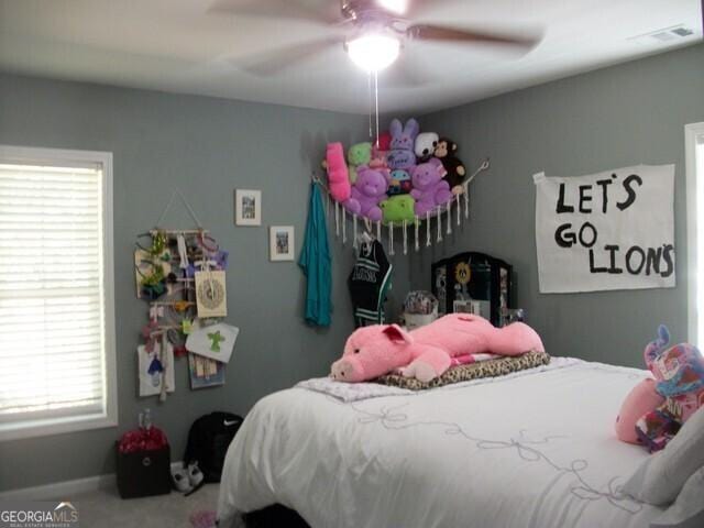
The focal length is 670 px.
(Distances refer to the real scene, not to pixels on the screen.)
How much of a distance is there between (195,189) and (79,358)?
3.94 feet

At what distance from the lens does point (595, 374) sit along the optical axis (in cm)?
315

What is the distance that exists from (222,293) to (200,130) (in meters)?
1.02

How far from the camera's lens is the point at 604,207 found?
3732 mm

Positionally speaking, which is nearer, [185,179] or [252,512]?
[252,512]

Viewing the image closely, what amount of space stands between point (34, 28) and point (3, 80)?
87 cm

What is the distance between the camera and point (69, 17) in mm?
2762

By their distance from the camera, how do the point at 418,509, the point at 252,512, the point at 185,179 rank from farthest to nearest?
the point at 185,179 > the point at 252,512 > the point at 418,509

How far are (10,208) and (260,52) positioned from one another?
1645 millimetres

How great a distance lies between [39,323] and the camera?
376cm

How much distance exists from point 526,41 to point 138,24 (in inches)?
69.4

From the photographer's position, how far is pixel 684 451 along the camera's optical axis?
62.6 inches

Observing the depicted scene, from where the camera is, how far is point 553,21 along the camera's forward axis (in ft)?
9.55

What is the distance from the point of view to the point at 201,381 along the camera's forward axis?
13.7ft

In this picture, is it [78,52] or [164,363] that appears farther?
[164,363]

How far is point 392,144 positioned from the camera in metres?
4.64

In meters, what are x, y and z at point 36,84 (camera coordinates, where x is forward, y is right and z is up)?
(3.69, -1.73, 0.99)

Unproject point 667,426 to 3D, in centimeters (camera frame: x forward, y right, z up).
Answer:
(198, 93, -48)

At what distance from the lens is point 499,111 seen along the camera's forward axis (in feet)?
14.3

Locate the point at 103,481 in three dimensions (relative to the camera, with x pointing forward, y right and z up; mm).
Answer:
(3875, -1427, -1250)

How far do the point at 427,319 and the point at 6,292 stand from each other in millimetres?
2522

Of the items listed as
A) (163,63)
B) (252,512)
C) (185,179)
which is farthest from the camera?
(185,179)
